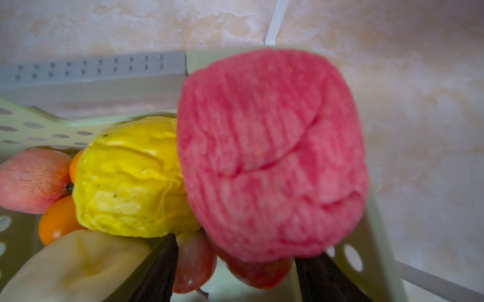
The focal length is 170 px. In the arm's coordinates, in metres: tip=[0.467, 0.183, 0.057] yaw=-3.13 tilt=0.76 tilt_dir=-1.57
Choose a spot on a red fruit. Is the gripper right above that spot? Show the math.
Red fruit: pixel (197, 257)
Where the gripper would land: (233, 226)
Offset right in the image ~ -0.019 m
Offset up in the image ~ -0.007 m
Image right, in the arm's axes = (cos(yaw), sin(yaw)) = (cos(-3.13), sin(-3.13)) = (-1.000, -0.012)
Image up, in the arm's axes = (-sin(yaw), cos(yaw)) = (0.012, -1.000)
Move = offset right * image right + offset up * image up = -0.019 * (-1.000, -0.012) + (-0.007) * (0.012, -1.000) = (0.019, 0.007) m
New position = tip + move = (0.467, 0.183) + (0.019, 0.007) = (0.486, 0.190) m
Length of the move = sqrt(0.019**2 + 0.007**2) = 0.02025 m
Lined up (within 0.02 m)? 0.02025 >= 0.02, so no
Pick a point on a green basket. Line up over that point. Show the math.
Green basket: pixel (130, 76)
Where the gripper would land: (233, 226)
Offset right in the image ~ -0.047 m
Offset up in the image ~ 0.072 m
Image right, in the arm's axes = (cos(yaw), sin(yaw)) = (cos(-3.13), sin(-3.13)) = (-1.000, -0.012)
Image up, in the arm's axes = (-sin(yaw), cos(yaw)) = (0.012, -1.000)
Move = offset right * image right + offset up * image up = -0.047 * (-1.000, -0.012) + 0.072 * (0.012, -1.000) = (0.048, -0.071) m
New position = tip + move = (0.467, 0.183) + (0.048, -0.071) = (0.515, 0.112) m
Length of the move = sqrt(0.048**2 + (-0.071)**2) = 0.086 m
Already lined up (within 0.02 m)? 0.086 >= 0.02, so no
